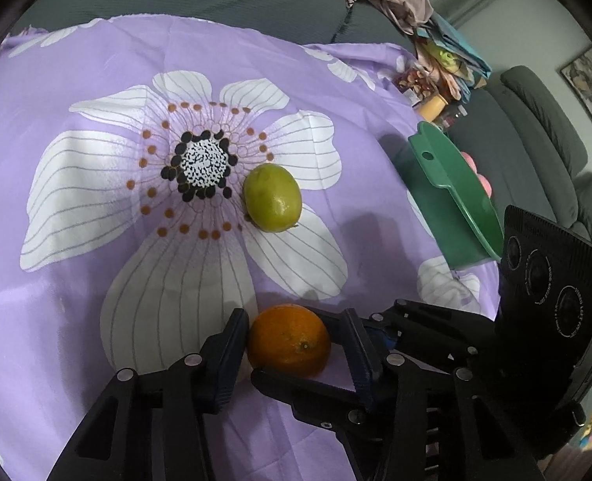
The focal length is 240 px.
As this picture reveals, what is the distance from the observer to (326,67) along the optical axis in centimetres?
36.3

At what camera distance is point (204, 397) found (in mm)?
61

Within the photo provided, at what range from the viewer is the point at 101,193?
0.10m

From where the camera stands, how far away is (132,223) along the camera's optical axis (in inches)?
4.25

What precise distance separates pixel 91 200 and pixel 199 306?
0.268 feet

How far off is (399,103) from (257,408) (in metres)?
0.57

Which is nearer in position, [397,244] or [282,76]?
[397,244]

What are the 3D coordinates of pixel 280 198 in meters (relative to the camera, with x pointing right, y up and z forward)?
(-0.009, 0.024, 0.140)

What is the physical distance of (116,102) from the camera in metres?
0.11

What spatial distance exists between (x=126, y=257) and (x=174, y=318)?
3.9 cm

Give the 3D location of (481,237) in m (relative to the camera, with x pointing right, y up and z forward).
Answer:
(0.174, 0.005, 0.179)

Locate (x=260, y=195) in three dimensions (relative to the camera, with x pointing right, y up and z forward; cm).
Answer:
(-2.1, 2.6, 13.8)

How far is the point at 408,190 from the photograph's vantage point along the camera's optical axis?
0.751 feet

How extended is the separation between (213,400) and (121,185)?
0.391 feet

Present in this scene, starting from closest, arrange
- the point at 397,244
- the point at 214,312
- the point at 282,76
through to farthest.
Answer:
the point at 214,312, the point at 397,244, the point at 282,76

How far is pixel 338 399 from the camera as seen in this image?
76 millimetres

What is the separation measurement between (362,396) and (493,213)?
14.51 inches

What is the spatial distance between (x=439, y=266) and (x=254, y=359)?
18.9 cm

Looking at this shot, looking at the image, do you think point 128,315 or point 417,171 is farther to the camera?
point 417,171

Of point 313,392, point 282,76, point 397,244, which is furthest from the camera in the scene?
point 282,76

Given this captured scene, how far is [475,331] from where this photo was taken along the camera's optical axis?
0.10 meters

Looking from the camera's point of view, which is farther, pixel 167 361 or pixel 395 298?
pixel 395 298

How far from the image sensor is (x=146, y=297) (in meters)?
0.10
